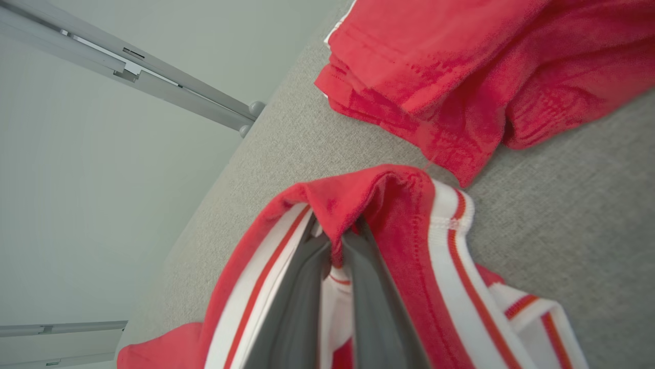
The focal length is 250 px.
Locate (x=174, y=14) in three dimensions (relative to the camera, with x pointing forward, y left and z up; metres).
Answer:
(0.434, 0.269, 0.300)

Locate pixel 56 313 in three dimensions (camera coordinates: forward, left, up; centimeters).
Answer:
(74.6, 86.1, -41.5)

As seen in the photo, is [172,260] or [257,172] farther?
[172,260]

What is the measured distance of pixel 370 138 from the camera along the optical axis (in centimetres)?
15.5

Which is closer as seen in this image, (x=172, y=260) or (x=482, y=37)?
(x=482, y=37)

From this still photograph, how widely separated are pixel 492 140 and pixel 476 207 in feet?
0.100

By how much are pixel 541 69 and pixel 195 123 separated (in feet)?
2.044

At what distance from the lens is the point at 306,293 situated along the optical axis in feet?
0.211

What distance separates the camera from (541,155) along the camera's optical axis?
0.314 ft

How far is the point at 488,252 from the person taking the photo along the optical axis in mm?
100

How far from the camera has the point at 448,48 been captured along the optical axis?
0.236 ft

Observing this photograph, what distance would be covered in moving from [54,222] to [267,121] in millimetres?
678

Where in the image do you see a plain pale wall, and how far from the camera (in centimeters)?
[76,180], 53.3 centimeters

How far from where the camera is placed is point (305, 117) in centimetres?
21.0

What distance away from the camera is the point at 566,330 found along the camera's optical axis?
0.254ft

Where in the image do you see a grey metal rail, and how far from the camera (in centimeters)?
(128, 66), 45.1 centimeters

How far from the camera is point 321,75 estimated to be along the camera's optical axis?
17.5cm

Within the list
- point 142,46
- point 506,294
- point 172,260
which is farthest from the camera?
point 142,46

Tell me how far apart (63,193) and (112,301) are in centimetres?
49.6
